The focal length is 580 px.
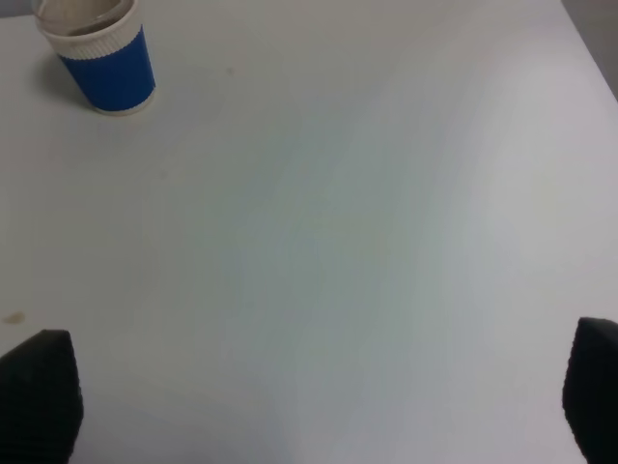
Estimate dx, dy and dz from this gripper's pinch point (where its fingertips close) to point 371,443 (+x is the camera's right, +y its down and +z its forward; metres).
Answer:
(0.030, 0.080, 0.194)

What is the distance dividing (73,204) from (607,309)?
36.9 centimetres

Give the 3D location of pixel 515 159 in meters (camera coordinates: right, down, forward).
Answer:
(0.153, -0.056, 0.431)

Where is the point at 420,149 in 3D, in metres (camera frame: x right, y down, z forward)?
(0.087, -0.066, 0.444)

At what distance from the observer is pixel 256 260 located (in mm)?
391

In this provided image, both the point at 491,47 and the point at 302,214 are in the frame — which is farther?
the point at 491,47

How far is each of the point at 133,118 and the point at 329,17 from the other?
0.695ft

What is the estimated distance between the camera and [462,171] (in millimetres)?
427

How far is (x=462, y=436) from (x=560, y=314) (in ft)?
0.326

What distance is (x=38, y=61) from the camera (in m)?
0.549

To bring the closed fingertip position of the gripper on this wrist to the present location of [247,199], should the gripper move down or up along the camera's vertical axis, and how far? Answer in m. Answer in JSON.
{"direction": "up", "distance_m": 0.057}

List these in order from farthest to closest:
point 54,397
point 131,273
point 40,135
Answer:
point 40,135 → point 131,273 → point 54,397

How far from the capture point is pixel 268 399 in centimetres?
33.2

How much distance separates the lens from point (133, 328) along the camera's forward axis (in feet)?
1.202

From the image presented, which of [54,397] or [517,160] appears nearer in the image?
[54,397]

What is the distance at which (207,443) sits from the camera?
1.048ft

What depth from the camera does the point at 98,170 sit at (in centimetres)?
45.4

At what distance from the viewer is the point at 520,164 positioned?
0.427m

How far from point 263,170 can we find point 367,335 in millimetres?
159

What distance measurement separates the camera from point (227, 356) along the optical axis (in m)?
0.350

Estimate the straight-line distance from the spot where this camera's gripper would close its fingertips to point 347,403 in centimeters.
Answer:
21.8

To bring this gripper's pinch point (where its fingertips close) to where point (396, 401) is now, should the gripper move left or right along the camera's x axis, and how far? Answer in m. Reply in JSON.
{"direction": "right", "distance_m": 0.045}

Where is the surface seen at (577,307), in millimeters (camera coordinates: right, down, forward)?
(163, 43, 353)

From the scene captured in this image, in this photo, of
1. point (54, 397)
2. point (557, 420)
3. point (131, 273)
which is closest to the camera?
point (54, 397)

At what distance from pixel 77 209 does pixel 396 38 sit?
1.029ft

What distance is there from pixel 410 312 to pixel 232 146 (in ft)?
0.652

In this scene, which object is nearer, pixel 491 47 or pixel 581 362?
pixel 581 362
